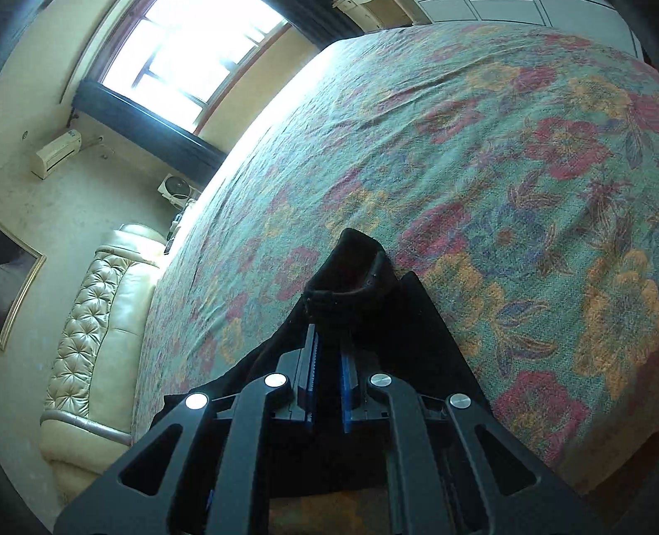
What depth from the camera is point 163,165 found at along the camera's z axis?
8.504ft

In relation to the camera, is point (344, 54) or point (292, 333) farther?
point (344, 54)

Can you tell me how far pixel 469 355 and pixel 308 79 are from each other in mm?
1103

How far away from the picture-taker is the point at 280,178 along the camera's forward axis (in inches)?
18.97

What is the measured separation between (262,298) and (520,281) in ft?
0.953

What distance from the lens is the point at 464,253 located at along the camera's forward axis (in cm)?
16.0

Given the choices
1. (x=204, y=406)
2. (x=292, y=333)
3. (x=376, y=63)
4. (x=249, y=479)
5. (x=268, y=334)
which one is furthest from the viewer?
(x=376, y=63)

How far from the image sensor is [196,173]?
274.8 centimetres

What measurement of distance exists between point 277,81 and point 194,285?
287.5 cm

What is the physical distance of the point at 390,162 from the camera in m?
0.256

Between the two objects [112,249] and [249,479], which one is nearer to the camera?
[249,479]

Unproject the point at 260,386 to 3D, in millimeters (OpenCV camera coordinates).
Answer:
(-21, 37, 72)

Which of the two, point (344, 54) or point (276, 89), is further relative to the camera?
point (276, 89)

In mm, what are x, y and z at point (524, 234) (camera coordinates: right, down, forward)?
(126, -22, 129)

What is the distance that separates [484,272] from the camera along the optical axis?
0.143 meters

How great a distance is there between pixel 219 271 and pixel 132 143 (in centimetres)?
328.0

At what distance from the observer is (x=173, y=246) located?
1523mm

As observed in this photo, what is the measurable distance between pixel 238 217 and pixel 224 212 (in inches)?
6.81

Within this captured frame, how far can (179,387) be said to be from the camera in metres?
0.462

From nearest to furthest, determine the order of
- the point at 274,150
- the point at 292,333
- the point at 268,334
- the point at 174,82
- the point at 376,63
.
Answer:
1. the point at 292,333
2. the point at 268,334
3. the point at 376,63
4. the point at 274,150
5. the point at 174,82

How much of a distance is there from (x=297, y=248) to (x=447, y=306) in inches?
8.07

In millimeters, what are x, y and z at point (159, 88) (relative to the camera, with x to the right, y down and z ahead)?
(-2116, -2233, 2060)

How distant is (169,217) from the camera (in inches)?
94.10
